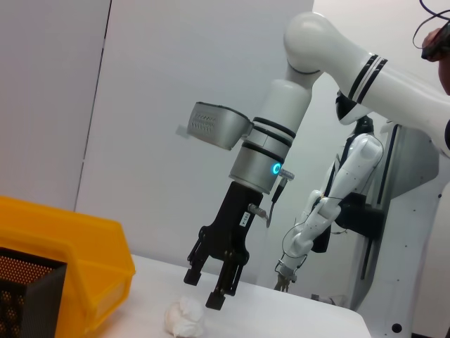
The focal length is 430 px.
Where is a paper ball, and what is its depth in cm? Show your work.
Pixel: (183, 317)
Opposite edges: (165, 316), (202, 316)
Apparent span = 202 - 165 = 37 px
Actual span ≈ 4.7 cm
Distance = focal length * actual span / apparent span = 430 * 4.7 / 37 = 54.6 cm
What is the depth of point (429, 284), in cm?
239.1
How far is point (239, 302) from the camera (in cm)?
67.7
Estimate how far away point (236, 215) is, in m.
0.558
